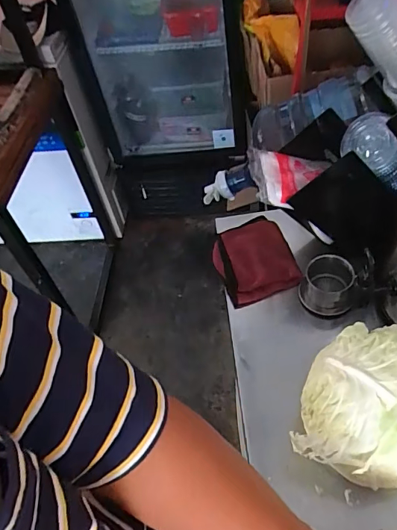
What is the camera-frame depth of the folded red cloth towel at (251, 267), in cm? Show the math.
Opposite edges: (239, 225), (269, 296)
Physical span across the line of sight: about 13.6 cm
Span in the image = sqrt((269 - 239)^2 + (296 - 225)^2) = 77 px
Focal length: about 430 px
Distance = focal length * physical span / span in the image = 430 * 13.6 / 77 = 75.9 cm
